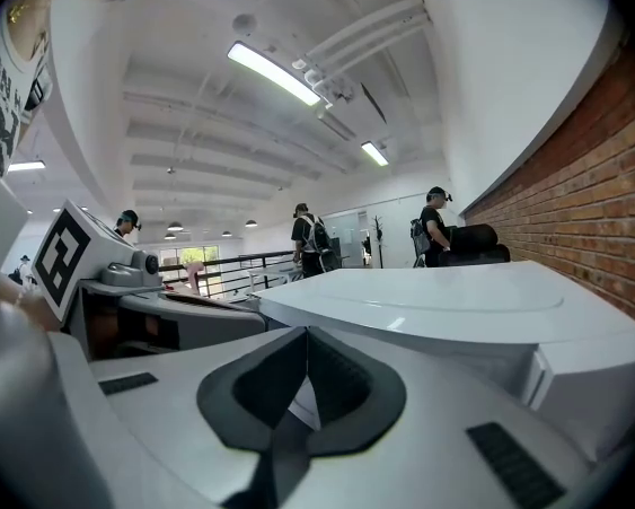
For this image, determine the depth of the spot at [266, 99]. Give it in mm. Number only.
2008
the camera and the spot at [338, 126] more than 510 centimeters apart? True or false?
False
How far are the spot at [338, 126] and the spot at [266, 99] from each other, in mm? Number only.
1243
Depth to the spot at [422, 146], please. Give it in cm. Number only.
328.0
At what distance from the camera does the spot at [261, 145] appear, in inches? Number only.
133.1
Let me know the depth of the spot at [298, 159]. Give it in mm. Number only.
4272
